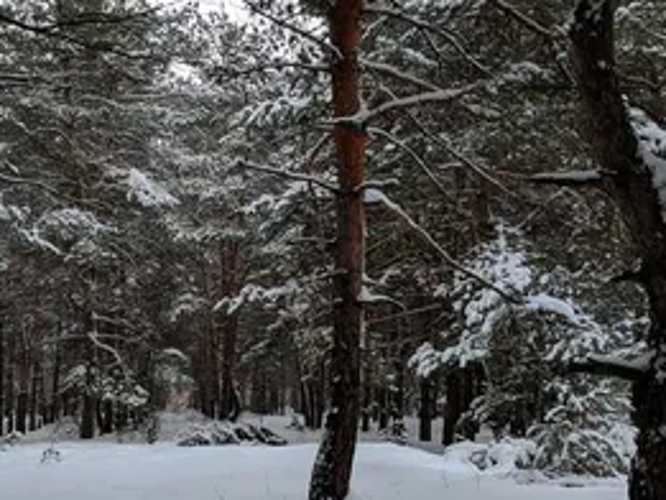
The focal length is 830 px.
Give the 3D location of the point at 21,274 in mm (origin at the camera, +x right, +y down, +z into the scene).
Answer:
(-8723, 626, 22165)

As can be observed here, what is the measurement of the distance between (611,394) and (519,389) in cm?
175

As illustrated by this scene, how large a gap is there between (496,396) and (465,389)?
27.3 feet

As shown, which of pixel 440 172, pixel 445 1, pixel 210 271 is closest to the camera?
pixel 445 1

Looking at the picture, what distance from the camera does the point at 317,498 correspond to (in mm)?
7931

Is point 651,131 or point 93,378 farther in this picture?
point 93,378

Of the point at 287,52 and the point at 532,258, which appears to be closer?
the point at 287,52

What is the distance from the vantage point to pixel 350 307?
820 cm

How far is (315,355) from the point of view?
803 inches

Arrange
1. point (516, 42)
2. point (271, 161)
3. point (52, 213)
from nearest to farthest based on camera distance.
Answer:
point (516, 42) < point (52, 213) < point (271, 161)

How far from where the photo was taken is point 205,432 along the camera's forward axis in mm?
16419

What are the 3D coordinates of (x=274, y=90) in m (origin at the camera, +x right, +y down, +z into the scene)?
(-0.80, -2.02, 10.94)

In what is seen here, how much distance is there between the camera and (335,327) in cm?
821

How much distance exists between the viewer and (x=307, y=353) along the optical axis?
816 inches

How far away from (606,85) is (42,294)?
71.9ft

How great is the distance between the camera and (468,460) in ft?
38.4

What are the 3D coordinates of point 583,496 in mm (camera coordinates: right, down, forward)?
(2343, 2385, 8341)

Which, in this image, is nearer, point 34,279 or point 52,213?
point 52,213

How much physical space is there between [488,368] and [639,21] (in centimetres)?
480

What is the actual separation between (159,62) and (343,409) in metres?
3.67

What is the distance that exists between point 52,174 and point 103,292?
9.25 metres

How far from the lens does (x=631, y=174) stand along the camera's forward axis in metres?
3.57

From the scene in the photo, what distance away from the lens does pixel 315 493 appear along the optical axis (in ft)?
26.1
